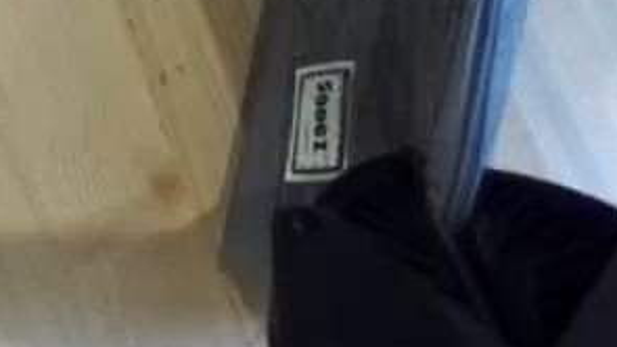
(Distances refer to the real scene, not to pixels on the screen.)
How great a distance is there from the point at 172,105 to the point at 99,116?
0.026 m

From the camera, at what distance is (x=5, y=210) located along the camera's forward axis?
23.9cm

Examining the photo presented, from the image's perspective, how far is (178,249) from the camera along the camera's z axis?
255 mm

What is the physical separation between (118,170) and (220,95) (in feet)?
0.150

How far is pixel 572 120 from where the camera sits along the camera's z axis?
0.317 m

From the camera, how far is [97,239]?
0.809 ft

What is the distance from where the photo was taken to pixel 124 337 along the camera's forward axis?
0.244 meters

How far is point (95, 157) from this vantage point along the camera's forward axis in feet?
0.824

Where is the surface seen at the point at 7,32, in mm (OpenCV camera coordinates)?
(-102, -48, 249)

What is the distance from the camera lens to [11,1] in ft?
0.823

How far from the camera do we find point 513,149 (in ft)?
1.002

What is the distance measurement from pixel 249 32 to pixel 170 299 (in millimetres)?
100

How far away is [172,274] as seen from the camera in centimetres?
25.3

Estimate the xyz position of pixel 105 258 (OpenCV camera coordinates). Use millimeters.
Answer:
(-66, 28, 246)

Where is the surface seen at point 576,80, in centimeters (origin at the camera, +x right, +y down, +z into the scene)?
(11.0, -3.9, 32.1)
